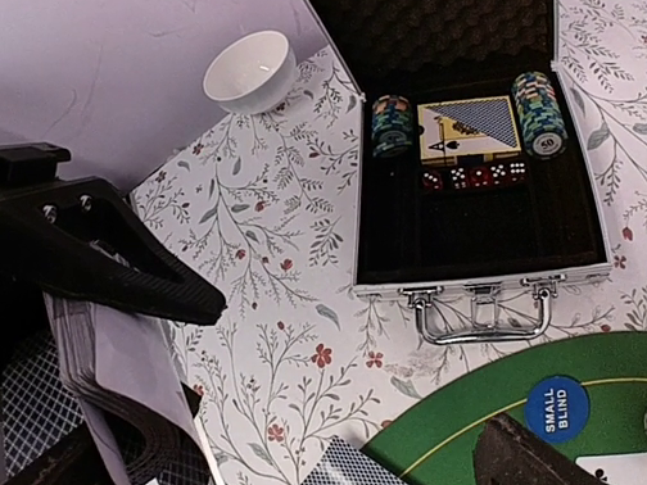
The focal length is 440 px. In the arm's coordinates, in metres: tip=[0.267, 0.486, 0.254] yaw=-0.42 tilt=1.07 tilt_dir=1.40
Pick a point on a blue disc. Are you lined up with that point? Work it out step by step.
Blue disc: pixel (557, 409)
Spot straight below the gripper: (434, 457)
Gap right in the picture: about 0.093 m
Gap up in the picture: about 0.017 m
Picture right, in the arm's axes = (cos(yaw), sin(yaw)) = (cos(-0.42), sin(-0.42)) = (0.913, -0.408)
Picture up, in the arm's axes = (-sin(yaw), cos(yaw)) = (0.408, 0.913)
Move = gap right * picture right + gap up * picture up = 0.093 * (0.913, -0.408) + 0.017 * (0.408, 0.913) = (0.092, -0.022) m
Goal = tip + move = (0.267, 0.486) + (0.092, -0.022) = (0.359, 0.464) m
Length of the move = sqrt(0.092^2 + (-0.022)^2) = 0.095 m
Lined up (within 0.02 m)? 0.095 >= 0.02, so no
